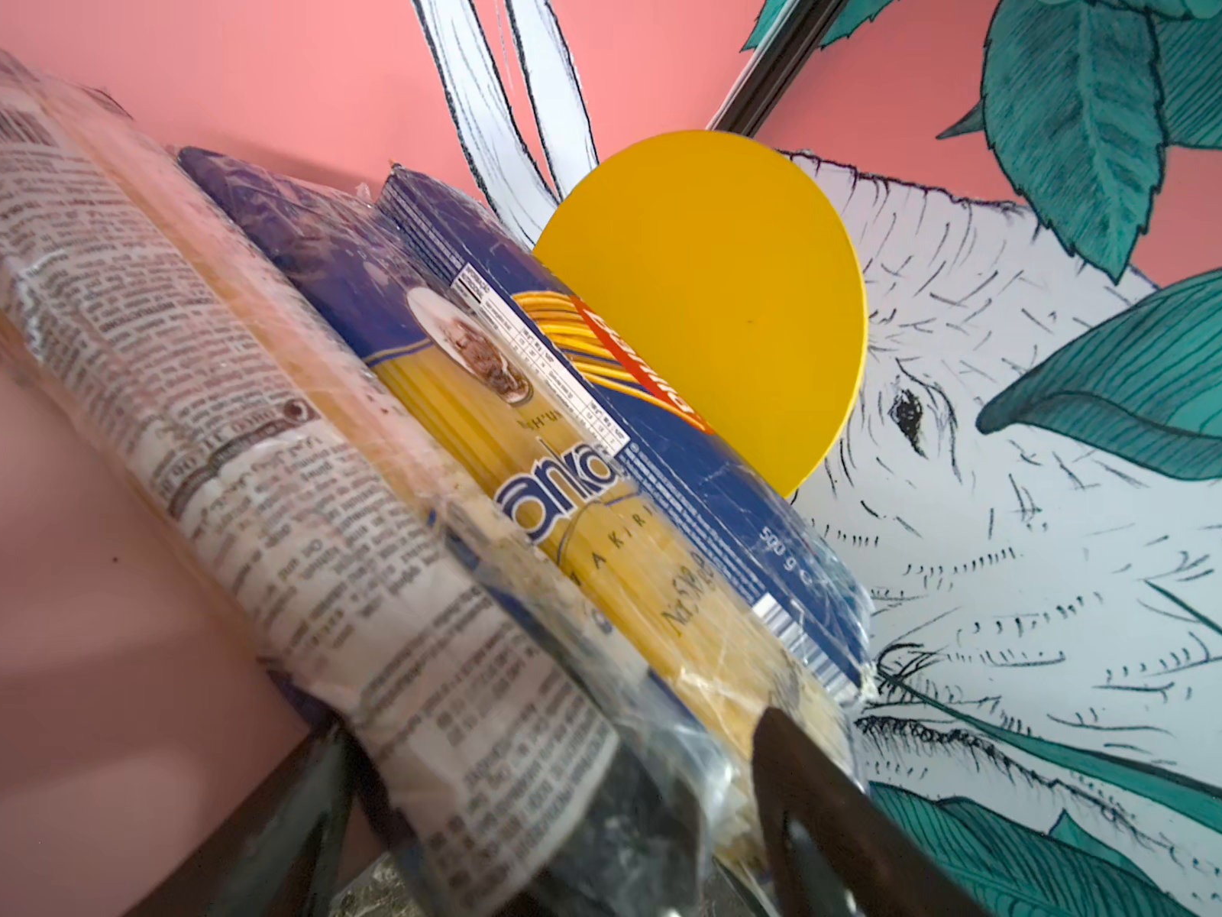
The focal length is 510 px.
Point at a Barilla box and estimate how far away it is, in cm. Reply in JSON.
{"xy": [740, 523], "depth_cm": 17.7}
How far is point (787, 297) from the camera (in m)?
0.233
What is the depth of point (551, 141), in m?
0.430
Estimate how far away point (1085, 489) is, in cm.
42.3
